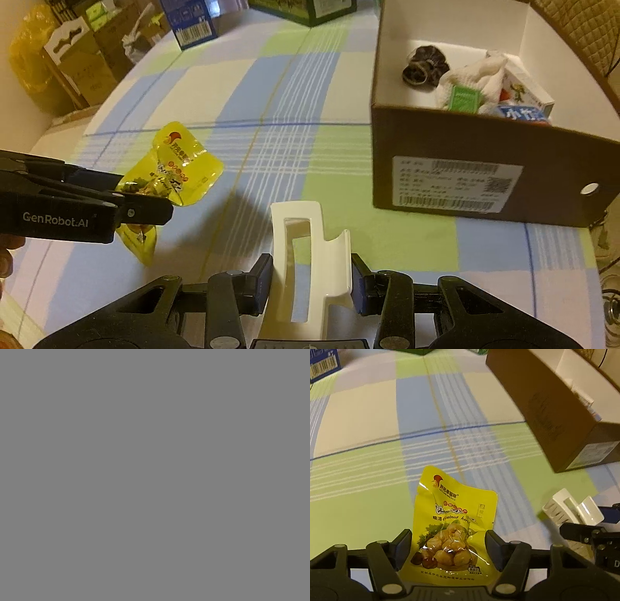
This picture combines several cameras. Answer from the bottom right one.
What distance is the clip at (566, 508) from the camera at?
A) 15.4 inches B) 10.8 inches C) 7.6 inches
C)
Kindly provide the distance between the clip at (566, 508) and the blue carton at (319, 350).
A) 21.2 inches B) 41.6 inches C) 10.8 inches
A)
what's the gap in depth from the yellow chestnut snack packet at (454, 514) to pixel (430, 451)
A) 3.8 inches B) 1.0 inches C) 2.0 inches
A)
